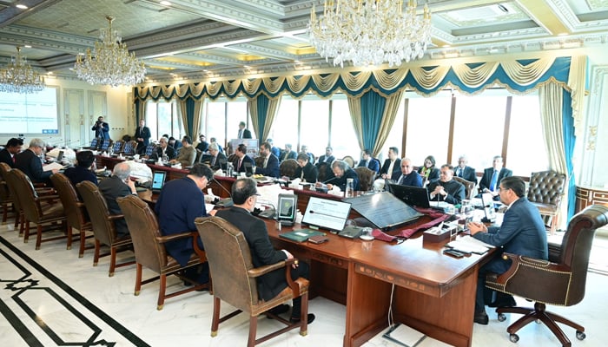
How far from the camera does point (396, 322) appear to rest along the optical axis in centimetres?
326

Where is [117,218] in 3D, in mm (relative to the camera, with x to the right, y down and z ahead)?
(-1846, 443, 3957)

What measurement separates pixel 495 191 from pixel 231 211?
579 cm

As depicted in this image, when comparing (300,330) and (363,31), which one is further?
(363,31)

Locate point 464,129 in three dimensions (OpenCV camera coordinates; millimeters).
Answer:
(3269, -895, 8148)

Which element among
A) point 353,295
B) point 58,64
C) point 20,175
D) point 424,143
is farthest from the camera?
point 58,64

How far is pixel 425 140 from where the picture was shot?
873 cm

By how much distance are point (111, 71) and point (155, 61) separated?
12.9 feet

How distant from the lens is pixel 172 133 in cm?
1530

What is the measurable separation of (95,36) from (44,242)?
5.51 metres

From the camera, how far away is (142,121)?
14.0 metres

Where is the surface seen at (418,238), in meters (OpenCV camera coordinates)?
(0.90, 0.52, 3.15)

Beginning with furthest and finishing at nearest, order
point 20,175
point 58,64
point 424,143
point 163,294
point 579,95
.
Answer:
1. point 58,64
2. point 424,143
3. point 579,95
4. point 20,175
5. point 163,294

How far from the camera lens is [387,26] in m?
3.80

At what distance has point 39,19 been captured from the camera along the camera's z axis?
299 inches

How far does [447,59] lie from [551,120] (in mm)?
2172

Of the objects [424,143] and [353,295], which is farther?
[424,143]

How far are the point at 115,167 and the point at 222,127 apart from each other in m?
9.28

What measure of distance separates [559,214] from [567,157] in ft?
3.11

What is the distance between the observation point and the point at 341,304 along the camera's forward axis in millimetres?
3602

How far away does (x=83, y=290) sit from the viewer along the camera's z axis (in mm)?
3779

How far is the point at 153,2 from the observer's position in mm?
5207

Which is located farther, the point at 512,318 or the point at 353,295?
the point at 512,318
